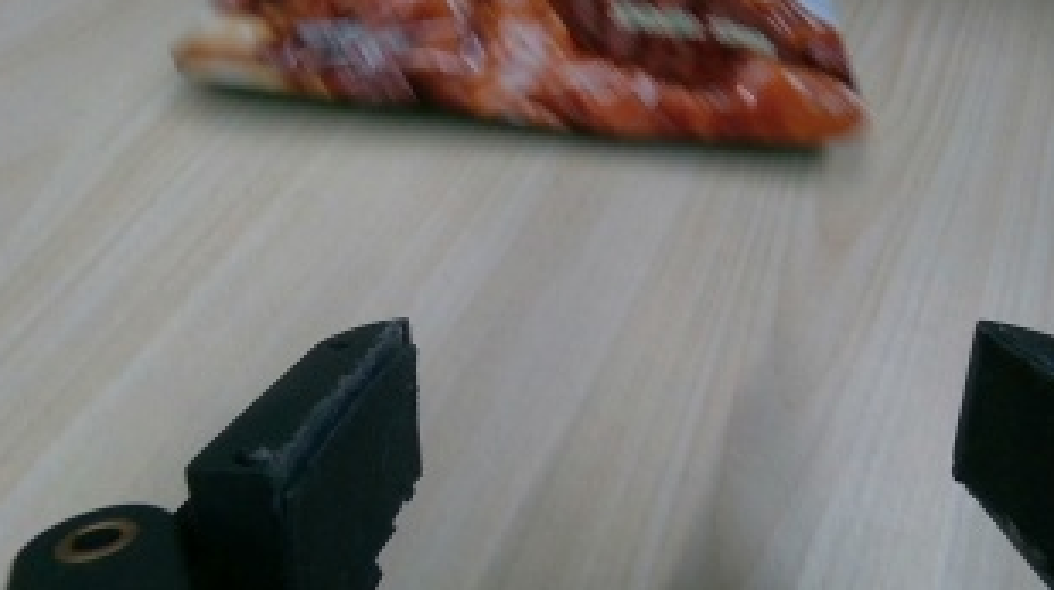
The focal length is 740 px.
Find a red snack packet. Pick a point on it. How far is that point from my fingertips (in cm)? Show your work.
Where the fingertips would meet: pixel (687, 366), depth ≈ 11.4 cm
Red snack packet: pixel (533, 18), depth ≈ 18.2 cm
Ahead = object depth - fingertip depth = 18.2 - 11.4 = 6.8 cm
Right of the fingertips ≈ -3.2 cm
Down from the fingertips ≈ -8.1 cm
Straight-line distance = sqrt(ahead^2 + right^2 + down^2) = sqrt(6.8^2 + (-3.2)^2 + (-8.1)^2) = 11.0 cm
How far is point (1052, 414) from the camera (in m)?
0.080
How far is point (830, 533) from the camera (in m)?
0.140
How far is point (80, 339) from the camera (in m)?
0.142
